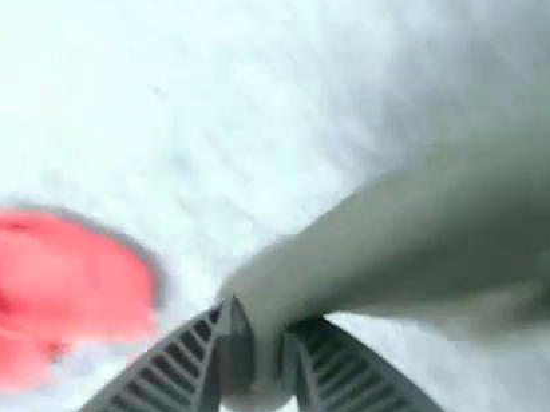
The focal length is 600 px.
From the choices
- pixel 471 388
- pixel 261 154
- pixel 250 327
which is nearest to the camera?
pixel 250 327

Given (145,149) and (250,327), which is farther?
(145,149)

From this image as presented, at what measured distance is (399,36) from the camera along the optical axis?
298mm

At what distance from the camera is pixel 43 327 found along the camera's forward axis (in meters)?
0.30

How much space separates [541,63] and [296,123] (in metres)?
0.12

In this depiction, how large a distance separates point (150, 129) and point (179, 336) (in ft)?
0.75

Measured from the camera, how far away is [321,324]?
0.12 metres

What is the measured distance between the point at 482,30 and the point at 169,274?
0.20 meters

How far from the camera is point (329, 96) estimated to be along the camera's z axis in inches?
12.01

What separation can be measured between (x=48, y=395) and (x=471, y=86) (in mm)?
273

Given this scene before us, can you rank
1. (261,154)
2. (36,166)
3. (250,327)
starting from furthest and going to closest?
(36,166)
(261,154)
(250,327)

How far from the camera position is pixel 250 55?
0.32 m

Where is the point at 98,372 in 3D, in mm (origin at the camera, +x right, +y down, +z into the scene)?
(-94, 89, 325)

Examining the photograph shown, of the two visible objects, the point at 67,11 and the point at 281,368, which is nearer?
the point at 281,368

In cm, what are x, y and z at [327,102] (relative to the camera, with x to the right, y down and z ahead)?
(2.6, -5.2, 30.5)

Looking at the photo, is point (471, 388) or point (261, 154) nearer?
point (471, 388)

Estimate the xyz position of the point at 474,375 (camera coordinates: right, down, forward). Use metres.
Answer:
(0.092, 0.078, 0.274)

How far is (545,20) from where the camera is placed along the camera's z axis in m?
0.28

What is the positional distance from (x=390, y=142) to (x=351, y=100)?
2.9 centimetres

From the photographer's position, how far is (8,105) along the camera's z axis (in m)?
0.36

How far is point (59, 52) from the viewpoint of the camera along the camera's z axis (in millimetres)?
351

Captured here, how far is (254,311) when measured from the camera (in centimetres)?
12.7

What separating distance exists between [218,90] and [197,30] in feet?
0.12
